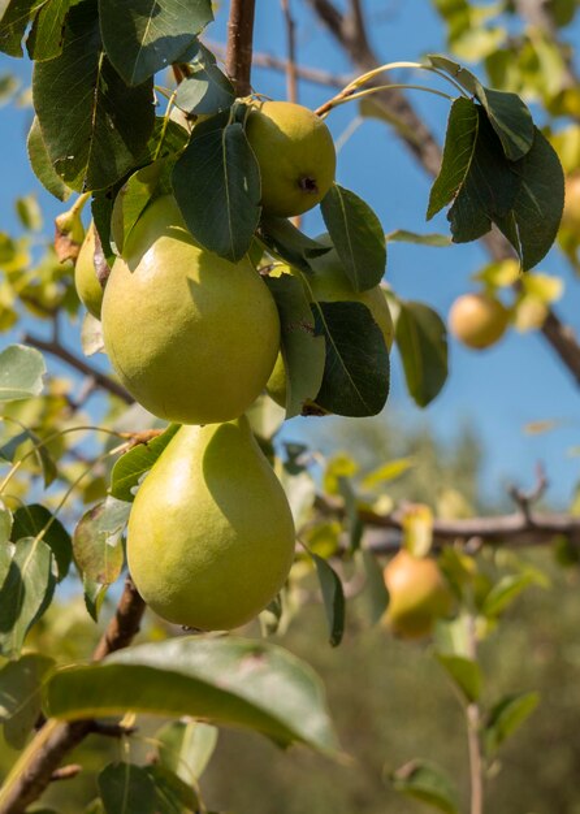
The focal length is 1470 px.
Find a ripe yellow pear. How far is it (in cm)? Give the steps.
Position in the image: (186, 324)
Endpoints: (142, 217), (230, 418)
Span in pixels = sqrt((230 - 142)^2 + (418 - 217)^2) = 219 px
Real span: about 8.3 cm
Distance from the camera = focal length * real span / span in pixels = 1470 * 8.3 / 219 = 55.7 cm
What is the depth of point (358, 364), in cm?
60.3
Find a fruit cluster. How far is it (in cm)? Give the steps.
Position in the image: (212, 384)
Endpoints: (189, 626), (259, 103)
Span in pixels = sqrt((259 - 189)^2 + (626 - 103)^2) = 528 px
Real span: about 20.6 cm
Distance from the camera = focal length * real span / span in pixels = 1470 * 20.6 / 528 = 57.4 cm
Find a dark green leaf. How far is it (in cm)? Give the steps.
Position in the image: (203, 688)
Endpoints: (52, 678), (325, 701)
Span in pixels = sqrt((325 - 52)^2 + (701 - 678)^2) = 274 px
Real span: about 7.9 cm
Distance from the camera = focal length * real span / span in pixels = 1470 * 7.9 / 274 = 42.4 cm
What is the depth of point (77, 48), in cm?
56.8
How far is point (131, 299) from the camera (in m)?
0.559
